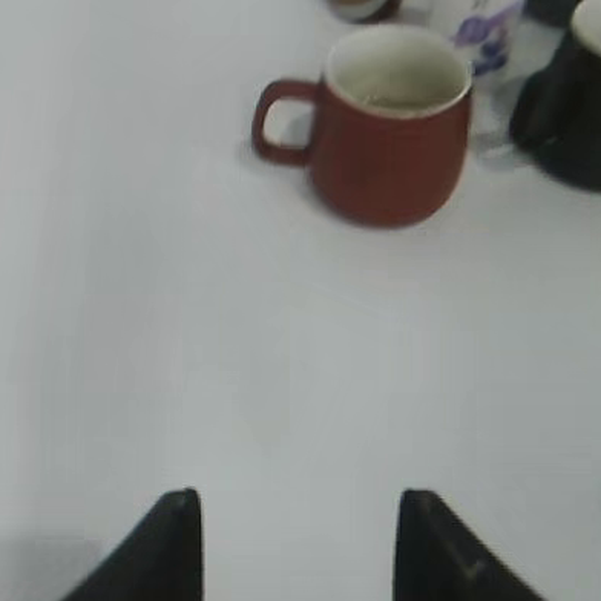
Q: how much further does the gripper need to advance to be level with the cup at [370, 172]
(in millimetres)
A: about 307 mm
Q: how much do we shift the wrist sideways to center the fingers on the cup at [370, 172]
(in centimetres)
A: 4.3 cm to the right
